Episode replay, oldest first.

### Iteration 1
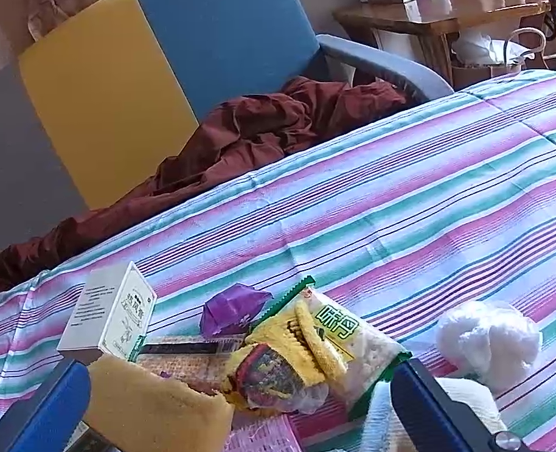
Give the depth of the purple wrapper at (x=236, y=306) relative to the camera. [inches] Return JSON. {"result_in": 10.3}
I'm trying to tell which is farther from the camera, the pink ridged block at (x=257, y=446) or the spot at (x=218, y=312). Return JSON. {"result": "spot at (x=218, y=312)"}
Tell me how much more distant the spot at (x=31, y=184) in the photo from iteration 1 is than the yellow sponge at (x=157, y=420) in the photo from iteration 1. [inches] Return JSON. {"result_in": 28.5}
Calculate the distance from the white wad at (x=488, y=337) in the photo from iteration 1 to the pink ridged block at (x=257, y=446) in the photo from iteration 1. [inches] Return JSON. {"result_in": 5.6}

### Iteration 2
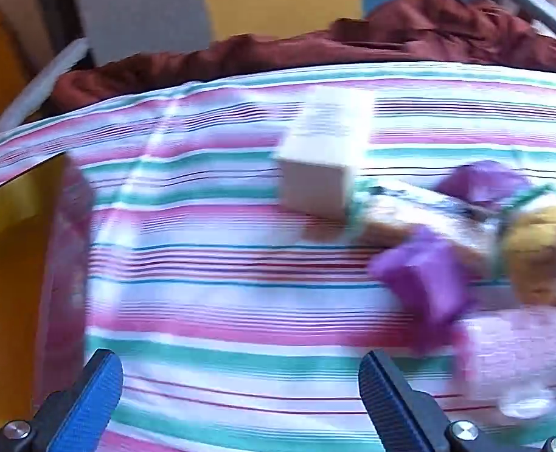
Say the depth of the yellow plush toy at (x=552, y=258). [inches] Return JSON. {"result_in": 5.9}

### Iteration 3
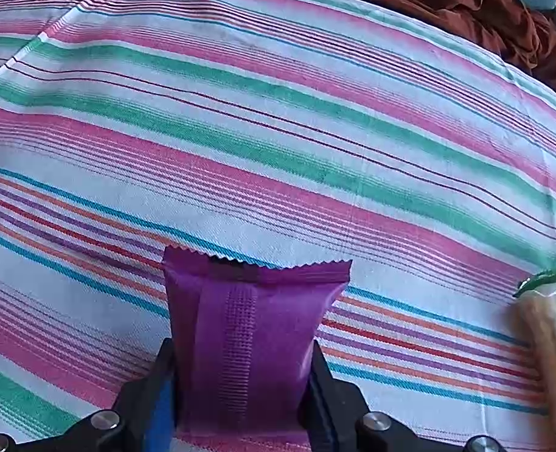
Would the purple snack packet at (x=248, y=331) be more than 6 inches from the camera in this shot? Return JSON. {"result": false}
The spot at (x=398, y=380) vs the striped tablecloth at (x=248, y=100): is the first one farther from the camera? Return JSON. {"result": false}
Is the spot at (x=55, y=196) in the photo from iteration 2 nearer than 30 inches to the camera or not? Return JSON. {"result": true}
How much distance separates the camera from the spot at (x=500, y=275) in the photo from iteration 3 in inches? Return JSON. {"result_in": 6.2}
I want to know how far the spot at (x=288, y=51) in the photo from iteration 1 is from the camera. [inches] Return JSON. {"result_in": 34.6}
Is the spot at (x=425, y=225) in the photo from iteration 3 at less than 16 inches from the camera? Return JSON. {"result": true}
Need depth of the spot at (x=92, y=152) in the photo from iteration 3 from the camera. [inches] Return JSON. {"result_in": 6.0}
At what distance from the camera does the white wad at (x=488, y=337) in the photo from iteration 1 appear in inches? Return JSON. {"result_in": 7.1}
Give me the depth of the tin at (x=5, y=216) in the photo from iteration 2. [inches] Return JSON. {"result_in": 12.6}
